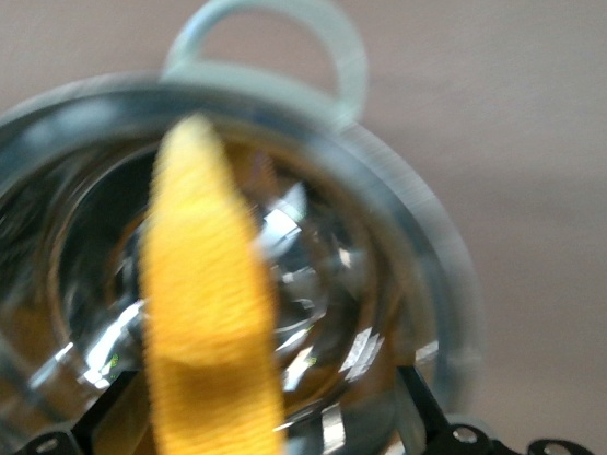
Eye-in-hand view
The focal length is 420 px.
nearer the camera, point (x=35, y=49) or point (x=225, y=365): point (x=225, y=365)
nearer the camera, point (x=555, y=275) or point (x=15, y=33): point (x=15, y=33)
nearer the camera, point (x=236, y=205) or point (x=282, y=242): point (x=236, y=205)
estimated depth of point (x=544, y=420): 348 mm
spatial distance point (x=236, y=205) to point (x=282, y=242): 128 mm
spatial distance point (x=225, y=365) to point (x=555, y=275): 277 mm
